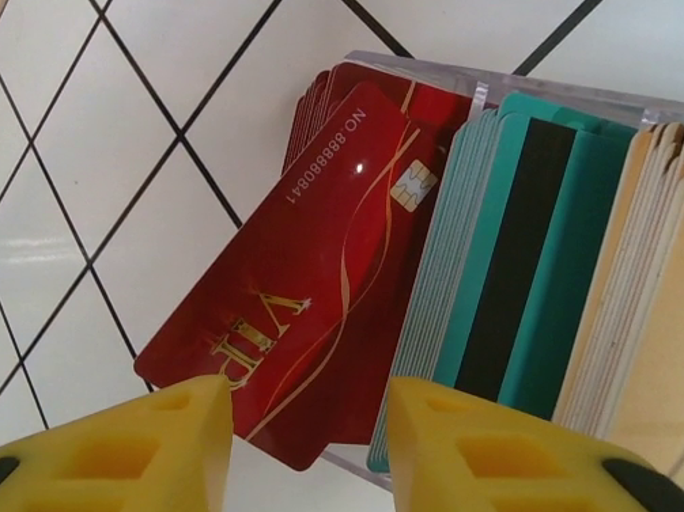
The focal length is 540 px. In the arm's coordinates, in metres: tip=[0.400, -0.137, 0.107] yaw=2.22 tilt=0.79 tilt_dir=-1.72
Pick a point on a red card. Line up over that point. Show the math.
Red card: at (278, 314)
Where the gripper would land: (393, 365)
Offset right in the image ≈ -0.023 m
Offset up in the image ≈ 0.011 m
Image right, in the arm's axes = (cos(yaw), sin(yaw)) = (cos(2.22), sin(2.22)) = (-0.605, 0.797)
Image up, in the arm's axes = (-sin(yaw), cos(yaw)) = (-0.797, -0.605)
Move = offset right × image right + offset up × image up = -0.023 × (-0.605, 0.797) + 0.011 × (-0.797, -0.605) = (0.005, -0.025) m
New position = tip + move = (0.400, -0.137) + (0.005, -0.025) = (0.405, -0.162) m
Distance to move = √(0.005² + (-0.025)²) = 0.025 m
Lined up before the move (within 0.02 m)? 0.025 ≥ 0.02, so no
